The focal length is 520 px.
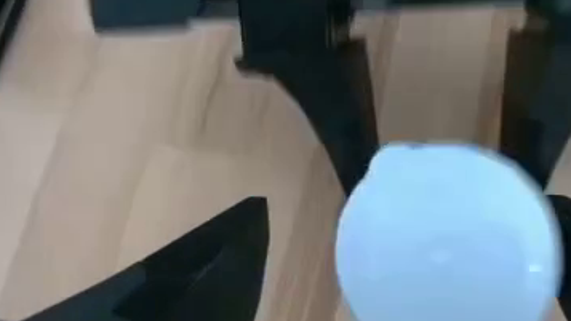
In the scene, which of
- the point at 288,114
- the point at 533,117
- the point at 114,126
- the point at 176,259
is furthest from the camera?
the point at 114,126

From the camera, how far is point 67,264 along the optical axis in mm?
229

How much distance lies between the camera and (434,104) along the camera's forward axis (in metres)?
0.20

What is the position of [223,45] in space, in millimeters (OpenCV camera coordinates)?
(-27, -51, 231)

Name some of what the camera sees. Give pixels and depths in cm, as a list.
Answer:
- cap (447, 254): 8.4 cm

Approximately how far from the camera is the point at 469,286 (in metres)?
0.08

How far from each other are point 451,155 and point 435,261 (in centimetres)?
1.8

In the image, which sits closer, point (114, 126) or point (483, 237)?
point (483, 237)

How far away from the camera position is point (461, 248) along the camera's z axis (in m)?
0.08

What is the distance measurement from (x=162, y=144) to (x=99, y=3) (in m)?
0.10

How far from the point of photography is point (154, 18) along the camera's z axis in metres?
0.14

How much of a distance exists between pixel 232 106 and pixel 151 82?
0.04 metres

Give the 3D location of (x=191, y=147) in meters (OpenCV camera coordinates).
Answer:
(-0.039, -0.006, 0.225)

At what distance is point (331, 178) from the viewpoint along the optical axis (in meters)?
0.20

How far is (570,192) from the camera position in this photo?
17.7 centimetres

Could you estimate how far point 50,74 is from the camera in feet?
0.83

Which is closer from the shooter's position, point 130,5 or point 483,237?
point 483,237
